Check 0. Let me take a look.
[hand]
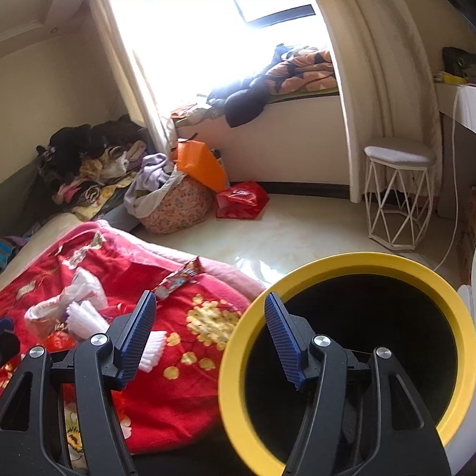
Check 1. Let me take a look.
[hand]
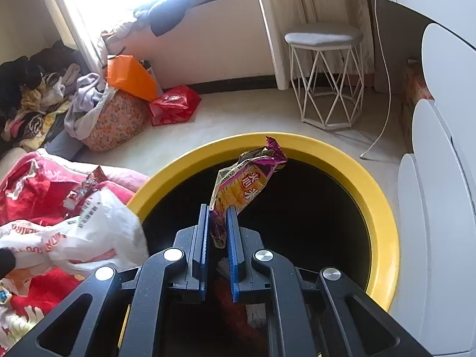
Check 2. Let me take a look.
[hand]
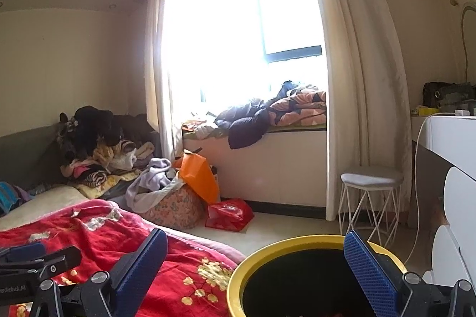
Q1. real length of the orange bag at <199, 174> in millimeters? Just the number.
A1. 418

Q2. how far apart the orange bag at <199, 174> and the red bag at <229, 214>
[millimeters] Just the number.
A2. 385

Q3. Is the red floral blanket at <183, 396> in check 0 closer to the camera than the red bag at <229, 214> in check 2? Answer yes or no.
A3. Yes.

